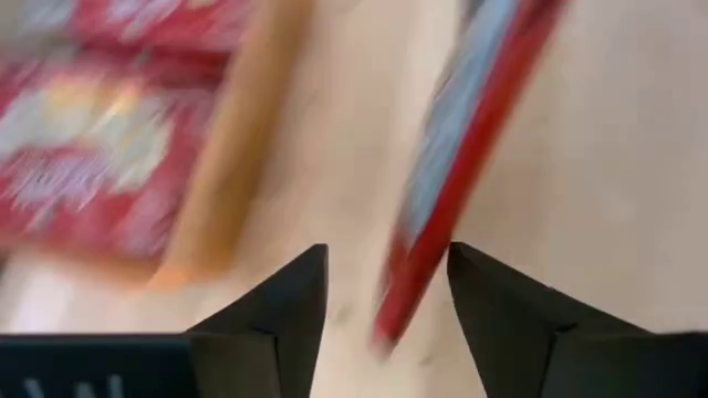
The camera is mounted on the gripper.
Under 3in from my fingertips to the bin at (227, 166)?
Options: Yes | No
No
